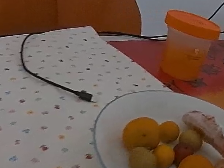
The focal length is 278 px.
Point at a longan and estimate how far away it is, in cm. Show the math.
Pixel: (142, 159)
Edges: (127, 160), (156, 160)
Size in the image = 156 − 127 = 29 px
Real size ≈ 2.6 cm
Depth = focal length × real size ÷ size in the image = 278 × 2.6 ÷ 29 = 24.9 cm
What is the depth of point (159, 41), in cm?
61.3
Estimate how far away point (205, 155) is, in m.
0.289
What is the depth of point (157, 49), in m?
0.564
